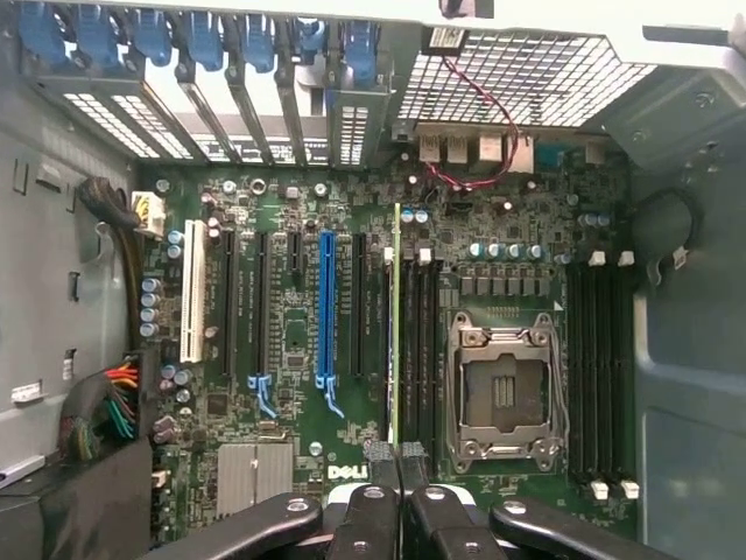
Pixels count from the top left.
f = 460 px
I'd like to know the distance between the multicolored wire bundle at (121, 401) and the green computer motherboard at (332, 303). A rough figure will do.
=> about 5 inches
